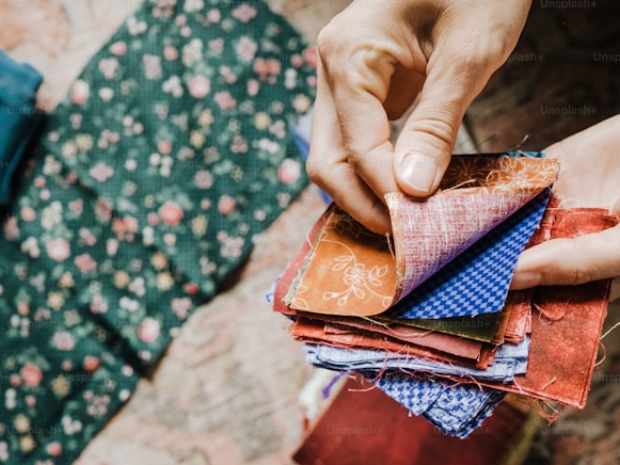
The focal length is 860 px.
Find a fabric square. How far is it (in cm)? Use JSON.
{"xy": [416, 238], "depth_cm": 29.7}
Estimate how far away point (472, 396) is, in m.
0.321
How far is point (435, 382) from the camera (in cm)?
32.4
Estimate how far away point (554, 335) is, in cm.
32.1
